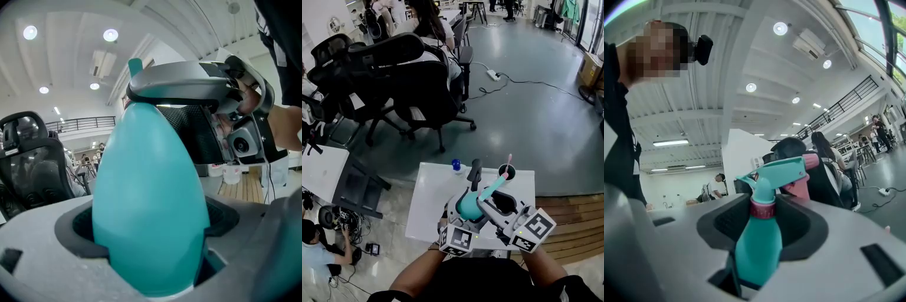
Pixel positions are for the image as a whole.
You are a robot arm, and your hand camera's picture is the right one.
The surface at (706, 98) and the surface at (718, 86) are 0.38 m apart.
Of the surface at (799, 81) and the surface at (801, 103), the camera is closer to the surface at (799, 81).
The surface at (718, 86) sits 1.44 m from the camera.
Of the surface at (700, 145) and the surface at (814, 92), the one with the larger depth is the surface at (814, 92).
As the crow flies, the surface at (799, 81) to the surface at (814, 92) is 1.27 m.
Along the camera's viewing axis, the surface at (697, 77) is 1.16 m out.
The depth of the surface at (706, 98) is 1.62 m.
